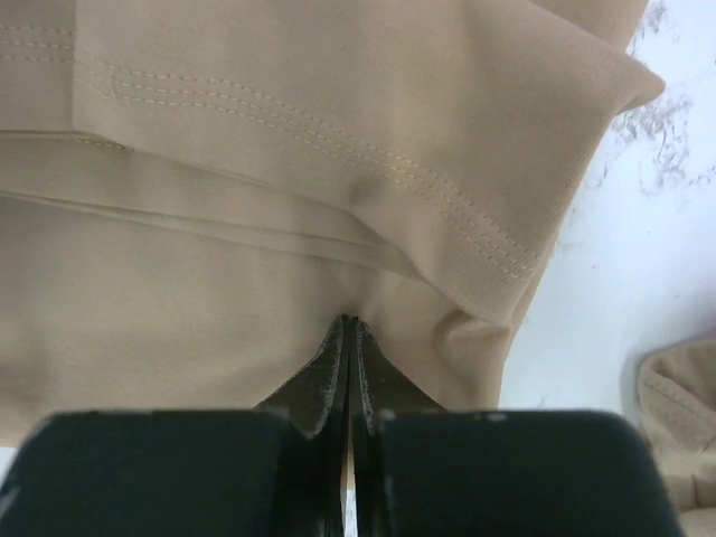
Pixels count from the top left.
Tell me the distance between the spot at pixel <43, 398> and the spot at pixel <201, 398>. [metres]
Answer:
Approx. 0.050 m
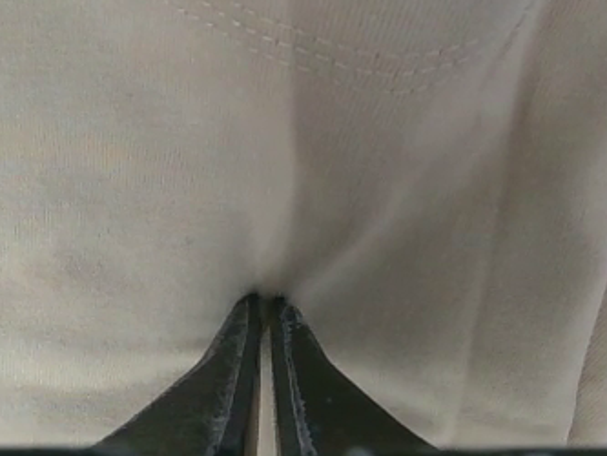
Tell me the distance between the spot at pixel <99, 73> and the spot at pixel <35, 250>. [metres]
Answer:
Approx. 0.037 m
